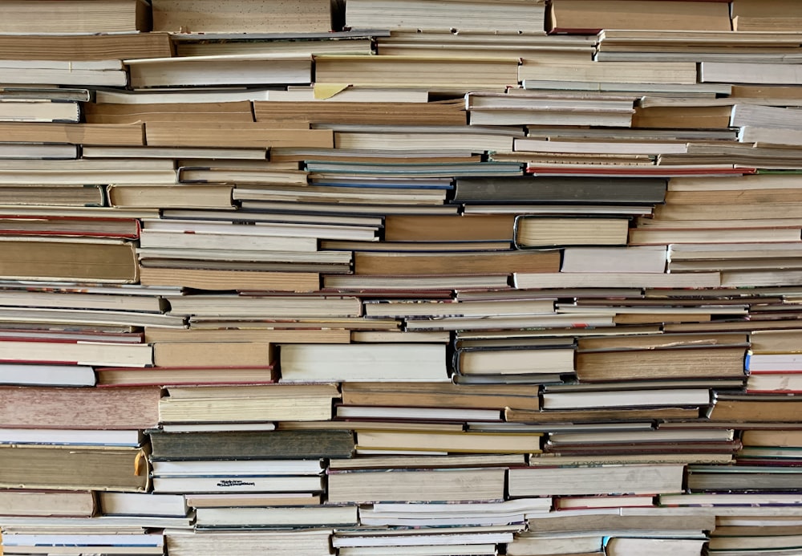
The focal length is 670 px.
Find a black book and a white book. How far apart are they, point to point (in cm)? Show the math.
Black book: at (559, 190), depth: about 72.5 cm
White book: at (220, 70), depth: about 70.2 cm
Gap in the image plane: about 38.1 cm
Depth gap = 72.5 - 70.2 = 2.3 cm
Total distance = sqrt(gap in the image plane^2 + depth gap^2) = sqrt(38.1^2 + 2.3^2) = 38.2 cm
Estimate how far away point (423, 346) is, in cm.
76.5
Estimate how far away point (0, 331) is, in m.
0.745
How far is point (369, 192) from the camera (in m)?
0.724
